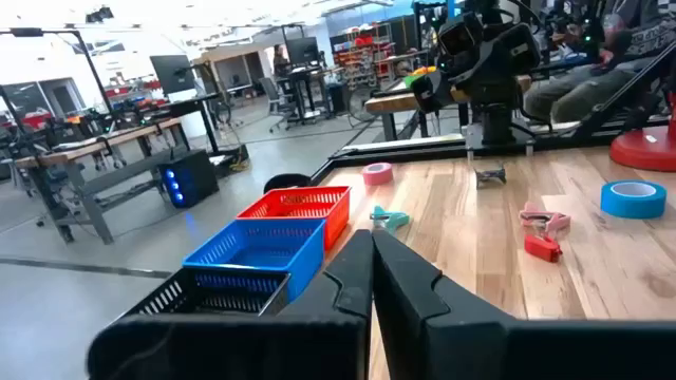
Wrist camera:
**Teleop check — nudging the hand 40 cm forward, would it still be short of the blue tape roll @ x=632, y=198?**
no

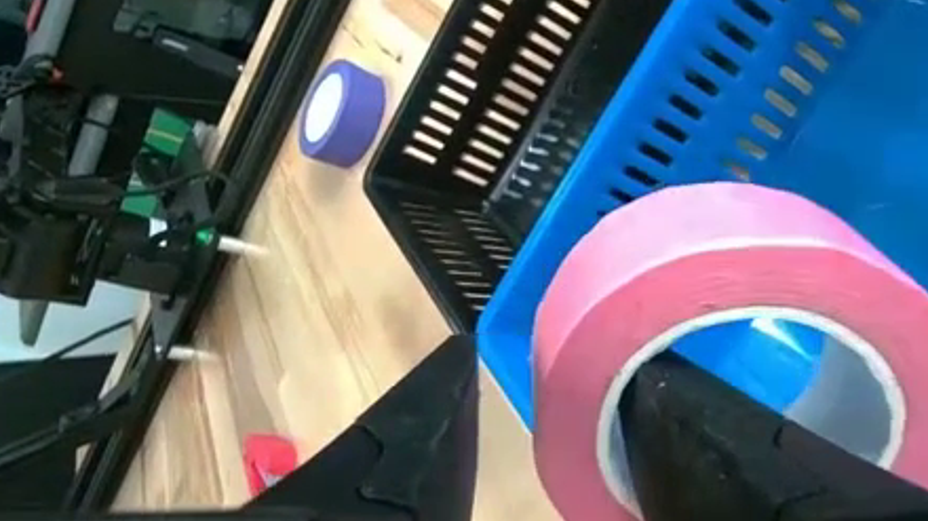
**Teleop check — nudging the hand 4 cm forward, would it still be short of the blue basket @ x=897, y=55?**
yes

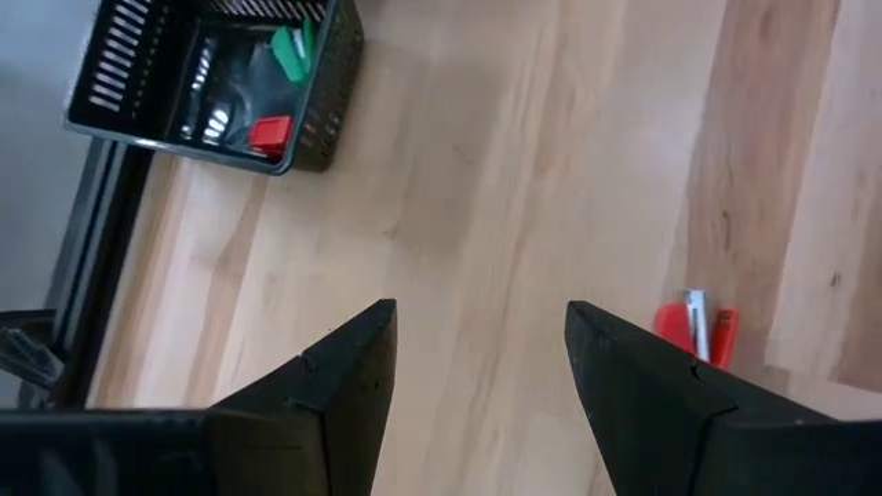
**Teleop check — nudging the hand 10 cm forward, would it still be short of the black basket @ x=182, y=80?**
yes

